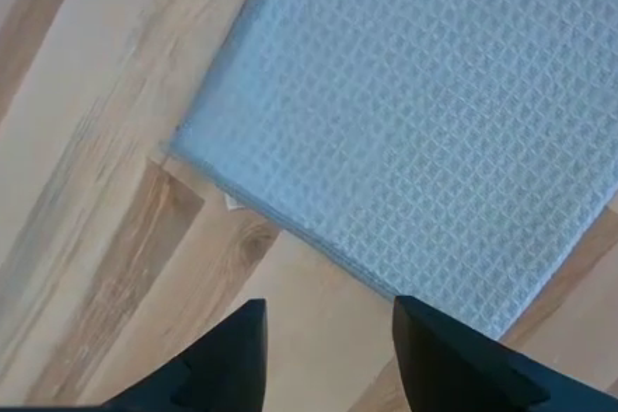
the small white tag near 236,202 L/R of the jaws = Left.
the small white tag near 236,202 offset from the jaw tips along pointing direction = 14.2 centimetres.
